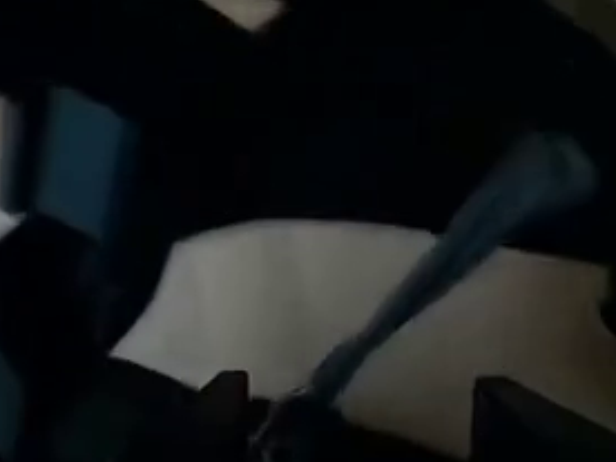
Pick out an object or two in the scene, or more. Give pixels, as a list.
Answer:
- grey cord (451, 271)

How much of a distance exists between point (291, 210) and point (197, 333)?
5.72 inches

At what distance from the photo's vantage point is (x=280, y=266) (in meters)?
0.215

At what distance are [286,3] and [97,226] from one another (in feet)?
0.126

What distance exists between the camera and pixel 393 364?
17.7 centimetres

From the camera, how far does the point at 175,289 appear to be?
24.9 cm

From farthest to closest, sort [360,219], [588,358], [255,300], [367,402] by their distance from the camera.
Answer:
[255,300] → [367,402] → [588,358] → [360,219]

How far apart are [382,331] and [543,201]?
88 mm

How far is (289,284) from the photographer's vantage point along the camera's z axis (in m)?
0.210

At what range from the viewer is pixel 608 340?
0.144 meters

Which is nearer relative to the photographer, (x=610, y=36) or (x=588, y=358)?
(x=610, y=36)

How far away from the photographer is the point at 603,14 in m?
0.082

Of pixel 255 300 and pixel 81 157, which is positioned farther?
pixel 255 300

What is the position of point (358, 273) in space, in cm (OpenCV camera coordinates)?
(1.3, 1.2, 19.3)

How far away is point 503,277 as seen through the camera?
0.163 meters

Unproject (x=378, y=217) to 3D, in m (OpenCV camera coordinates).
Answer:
(0.009, -0.002, 0.098)

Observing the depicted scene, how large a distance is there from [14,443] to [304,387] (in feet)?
0.286

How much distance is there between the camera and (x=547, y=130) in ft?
0.287
